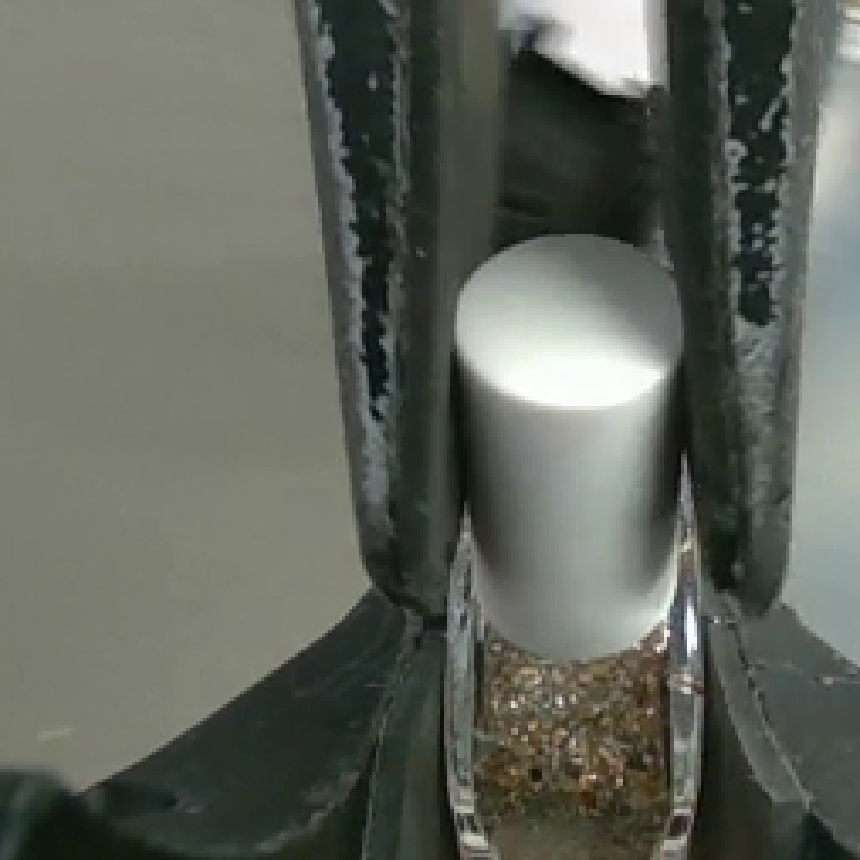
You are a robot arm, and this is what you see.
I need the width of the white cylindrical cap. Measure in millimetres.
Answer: I'd put it at 14 millimetres.
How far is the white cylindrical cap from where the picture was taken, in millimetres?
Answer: Somewhere near 83 millimetres.
